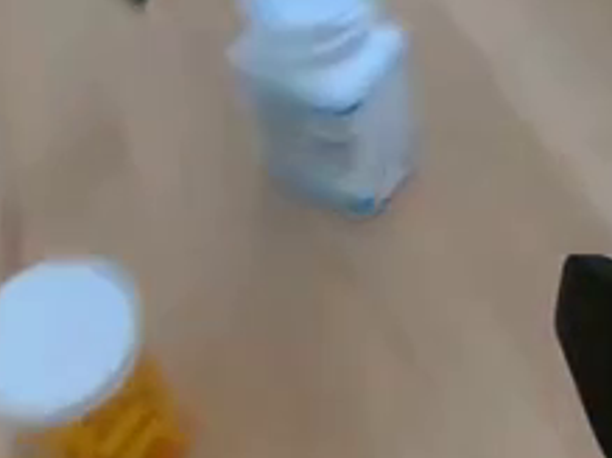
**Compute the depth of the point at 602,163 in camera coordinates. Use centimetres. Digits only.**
31.1

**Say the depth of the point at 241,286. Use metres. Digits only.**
0.302

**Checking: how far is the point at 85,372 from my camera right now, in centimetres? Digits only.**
21.4

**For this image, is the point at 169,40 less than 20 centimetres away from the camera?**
no

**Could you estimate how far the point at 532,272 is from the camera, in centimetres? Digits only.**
29.0

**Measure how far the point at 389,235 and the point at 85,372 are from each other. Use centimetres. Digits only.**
12.6

